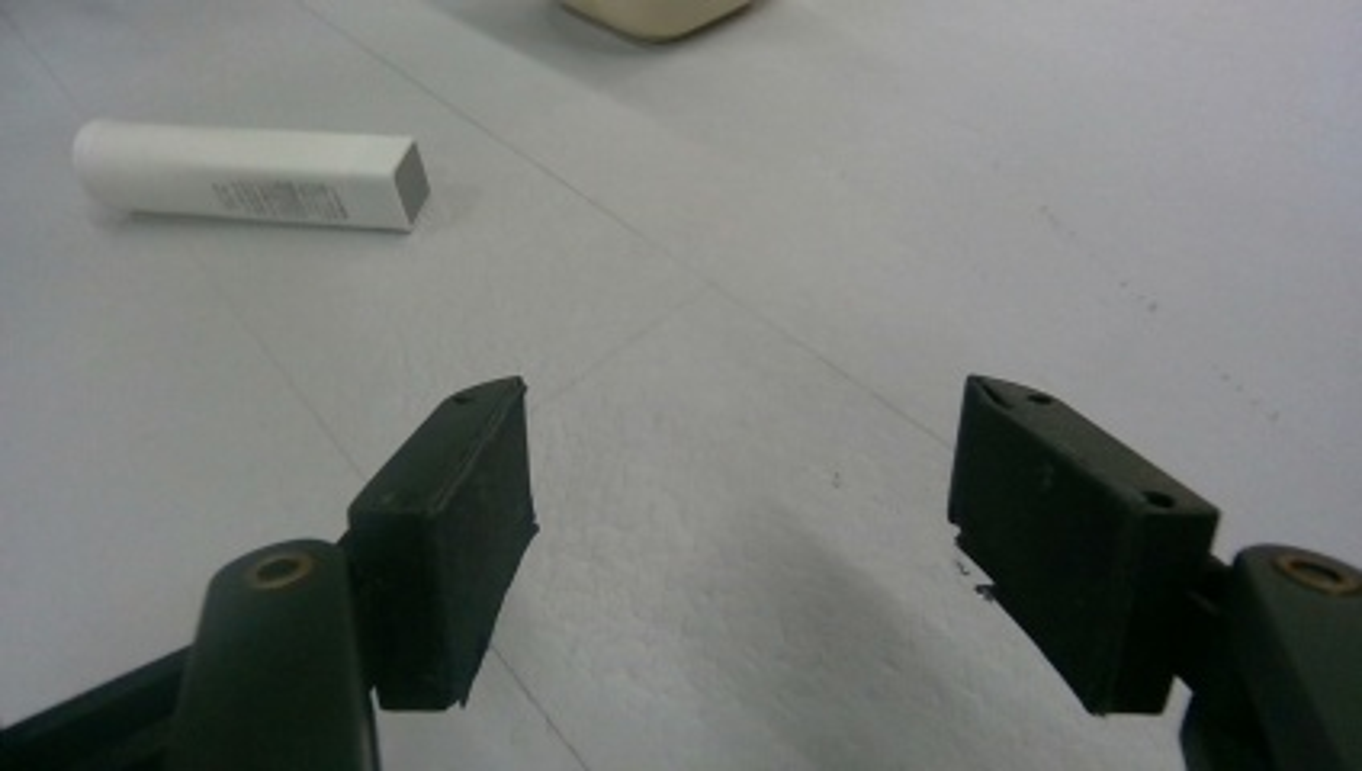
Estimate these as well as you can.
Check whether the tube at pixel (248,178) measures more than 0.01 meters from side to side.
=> yes
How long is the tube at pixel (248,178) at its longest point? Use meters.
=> I make the tube at pixel (248,178) about 0.092 meters.
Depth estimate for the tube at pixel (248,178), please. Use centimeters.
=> Estimated at 18.2 centimeters.
